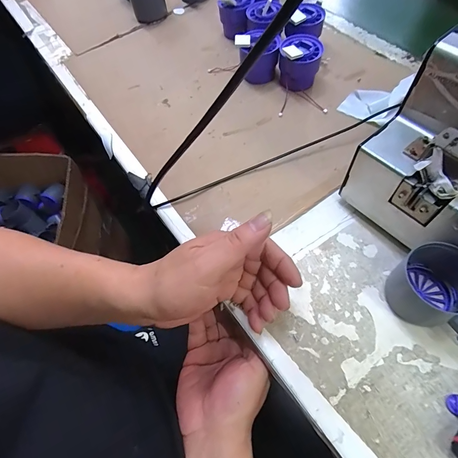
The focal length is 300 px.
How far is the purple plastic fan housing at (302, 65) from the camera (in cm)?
41.7
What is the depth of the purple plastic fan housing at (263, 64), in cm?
42.7
